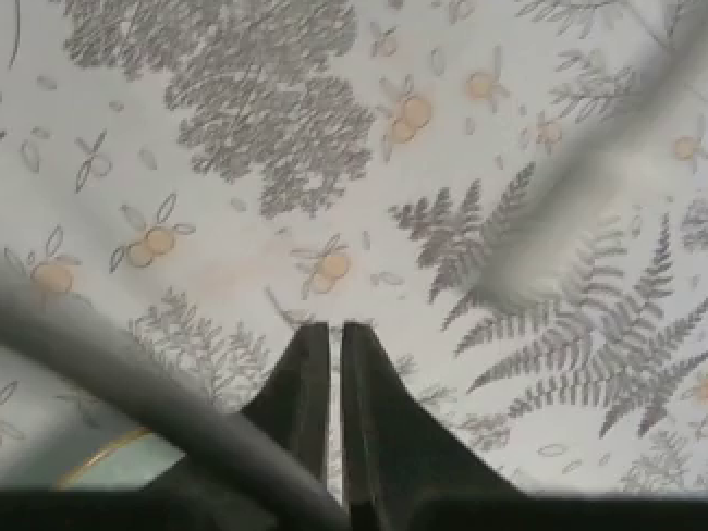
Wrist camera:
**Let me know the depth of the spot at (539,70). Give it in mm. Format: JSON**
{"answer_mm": 296}

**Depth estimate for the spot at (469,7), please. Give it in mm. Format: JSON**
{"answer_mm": 281}

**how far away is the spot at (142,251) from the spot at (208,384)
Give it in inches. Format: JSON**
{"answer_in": 2.2}

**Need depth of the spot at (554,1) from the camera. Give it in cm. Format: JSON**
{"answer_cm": 28.8}

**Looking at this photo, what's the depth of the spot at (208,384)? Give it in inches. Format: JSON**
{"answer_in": 12.0}

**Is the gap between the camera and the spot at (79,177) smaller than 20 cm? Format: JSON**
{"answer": false}

